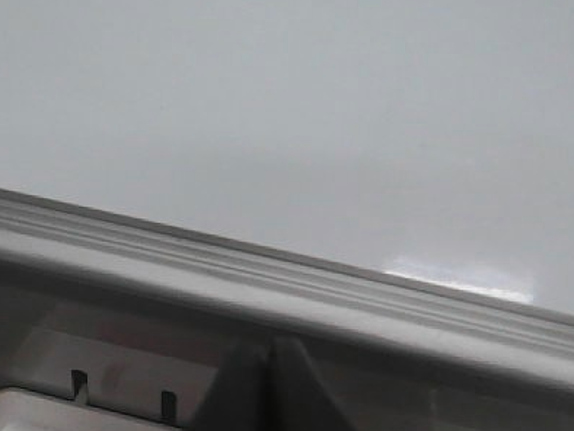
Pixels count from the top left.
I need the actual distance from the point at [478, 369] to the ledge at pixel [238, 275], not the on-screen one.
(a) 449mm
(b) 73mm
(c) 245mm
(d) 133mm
b
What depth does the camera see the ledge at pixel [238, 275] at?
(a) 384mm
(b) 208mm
b
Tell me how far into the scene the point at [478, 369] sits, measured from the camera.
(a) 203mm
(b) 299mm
a
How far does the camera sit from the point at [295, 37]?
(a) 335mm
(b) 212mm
b
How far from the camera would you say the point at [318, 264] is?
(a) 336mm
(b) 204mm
b
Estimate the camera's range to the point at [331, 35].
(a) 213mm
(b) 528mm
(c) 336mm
a
